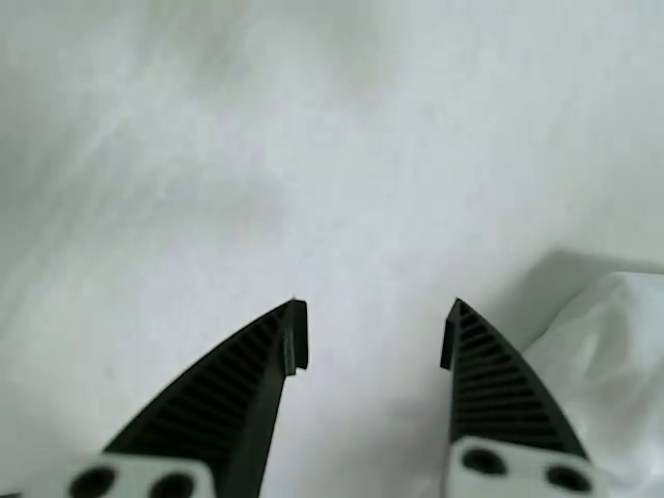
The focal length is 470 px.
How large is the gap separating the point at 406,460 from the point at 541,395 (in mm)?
169

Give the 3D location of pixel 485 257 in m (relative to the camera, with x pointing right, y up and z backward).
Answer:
(0.063, -0.004, -0.192)

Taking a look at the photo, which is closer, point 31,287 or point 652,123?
point 652,123

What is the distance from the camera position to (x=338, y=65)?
160 mm

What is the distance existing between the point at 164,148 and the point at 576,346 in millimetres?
193

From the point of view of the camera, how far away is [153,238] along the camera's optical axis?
185mm

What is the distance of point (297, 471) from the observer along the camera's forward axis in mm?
242

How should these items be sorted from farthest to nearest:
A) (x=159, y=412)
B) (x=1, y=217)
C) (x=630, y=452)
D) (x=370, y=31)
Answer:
(x=630, y=452) > (x=1, y=217) > (x=370, y=31) > (x=159, y=412)

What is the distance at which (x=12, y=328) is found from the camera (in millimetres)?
202

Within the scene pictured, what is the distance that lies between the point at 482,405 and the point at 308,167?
110 millimetres

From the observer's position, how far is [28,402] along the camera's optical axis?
0.220 m

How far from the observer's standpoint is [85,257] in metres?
0.189

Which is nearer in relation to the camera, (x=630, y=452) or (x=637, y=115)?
(x=637, y=115)

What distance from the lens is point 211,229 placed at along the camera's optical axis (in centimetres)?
18.4

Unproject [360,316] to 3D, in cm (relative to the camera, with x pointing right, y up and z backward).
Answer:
(1.2, -3.0, -20.3)

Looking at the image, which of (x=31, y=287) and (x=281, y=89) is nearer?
(x=281, y=89)

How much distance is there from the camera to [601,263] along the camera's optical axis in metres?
0.194

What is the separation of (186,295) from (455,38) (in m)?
0.142

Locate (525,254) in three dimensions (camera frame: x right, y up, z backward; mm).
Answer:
(79, -3, -191)

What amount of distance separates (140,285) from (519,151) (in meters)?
0.158

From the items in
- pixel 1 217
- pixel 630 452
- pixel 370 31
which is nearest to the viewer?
pixel 370 31

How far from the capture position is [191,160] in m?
0.172

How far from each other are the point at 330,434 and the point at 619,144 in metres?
0.178
